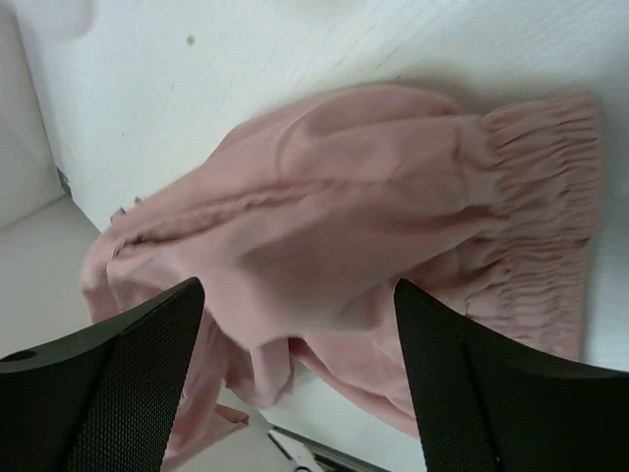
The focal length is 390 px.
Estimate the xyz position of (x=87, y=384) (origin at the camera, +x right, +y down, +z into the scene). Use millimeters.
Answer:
(-43, 27, 73)

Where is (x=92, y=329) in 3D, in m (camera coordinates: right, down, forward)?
(-0.054, 0.021, 0.092)

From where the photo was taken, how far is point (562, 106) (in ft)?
0.414

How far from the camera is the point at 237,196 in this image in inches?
7.24

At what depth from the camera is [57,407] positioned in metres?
0.064

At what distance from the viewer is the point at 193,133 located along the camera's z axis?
30.7cm

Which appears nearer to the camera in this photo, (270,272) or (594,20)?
(594,20)

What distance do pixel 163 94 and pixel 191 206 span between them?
148mm

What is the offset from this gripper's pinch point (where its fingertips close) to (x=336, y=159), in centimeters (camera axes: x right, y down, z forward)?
(1.5, -4.9, 0.3)

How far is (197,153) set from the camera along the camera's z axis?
32.2 centimetres

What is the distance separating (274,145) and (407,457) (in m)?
0.409

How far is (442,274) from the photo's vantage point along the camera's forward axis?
157mm

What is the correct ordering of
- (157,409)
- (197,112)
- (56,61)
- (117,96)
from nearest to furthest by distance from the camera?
(157,409)
(197,112)
(117,96)
(56,61)

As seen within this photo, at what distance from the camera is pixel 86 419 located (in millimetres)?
73

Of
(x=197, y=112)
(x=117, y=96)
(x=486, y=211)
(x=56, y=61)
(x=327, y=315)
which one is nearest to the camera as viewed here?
(x=486, y=211)

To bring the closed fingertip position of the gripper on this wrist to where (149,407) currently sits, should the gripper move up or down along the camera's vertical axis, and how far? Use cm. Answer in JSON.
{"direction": "down", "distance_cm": 2.7}

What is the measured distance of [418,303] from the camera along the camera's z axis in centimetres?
11.7

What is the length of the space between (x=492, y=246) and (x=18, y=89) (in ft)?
1.984

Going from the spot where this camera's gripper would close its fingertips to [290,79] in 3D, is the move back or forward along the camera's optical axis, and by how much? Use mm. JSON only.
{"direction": "forward", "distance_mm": 54}

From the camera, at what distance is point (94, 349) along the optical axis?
0.079 metres

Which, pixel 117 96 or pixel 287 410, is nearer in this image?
pixel 117 96

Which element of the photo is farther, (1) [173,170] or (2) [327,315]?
(1) [173,170]

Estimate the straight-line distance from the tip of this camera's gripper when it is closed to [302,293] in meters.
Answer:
0.014

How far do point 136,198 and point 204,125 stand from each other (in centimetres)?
27.3

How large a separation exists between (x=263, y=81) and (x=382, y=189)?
0.382 ft

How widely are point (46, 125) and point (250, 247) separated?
0.598m

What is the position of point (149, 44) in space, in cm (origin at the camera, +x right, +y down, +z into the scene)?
(-11.7, -14.0, 27.0)
